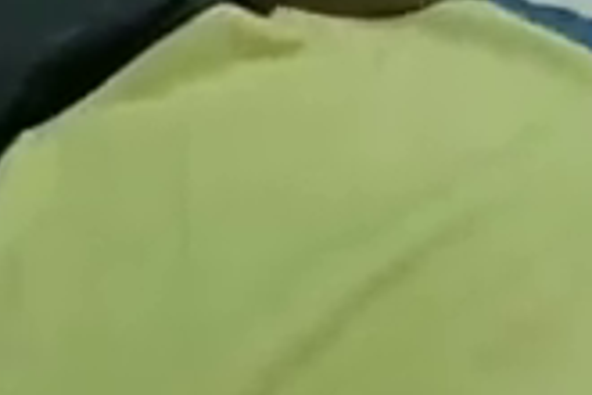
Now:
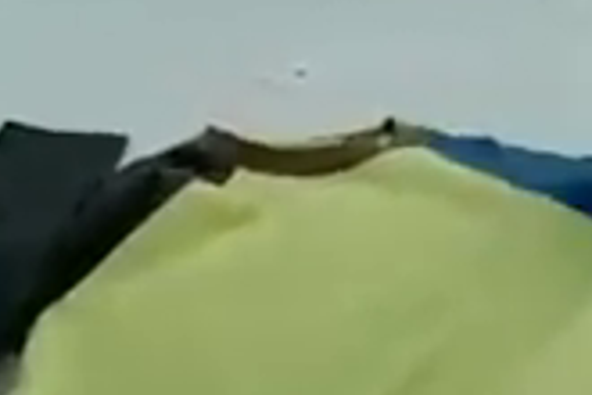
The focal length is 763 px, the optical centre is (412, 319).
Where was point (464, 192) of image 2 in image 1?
[535, 47]
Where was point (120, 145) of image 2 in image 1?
out of view
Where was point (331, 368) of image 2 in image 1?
[362, 207]
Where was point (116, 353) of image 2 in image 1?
[104, 175]
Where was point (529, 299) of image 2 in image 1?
out of view
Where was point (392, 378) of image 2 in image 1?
[436, 226]
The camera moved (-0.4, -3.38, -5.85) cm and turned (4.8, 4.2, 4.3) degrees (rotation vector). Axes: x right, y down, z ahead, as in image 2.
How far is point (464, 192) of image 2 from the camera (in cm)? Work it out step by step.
In image 1: (535, 47)
Lens distortion: too large to triangulate
Estimated depth ≈ 43.1 cm
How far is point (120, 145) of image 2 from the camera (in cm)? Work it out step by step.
In image 1: out of view, so can't triangulate
Estimated depth ≈ 43.1 cm
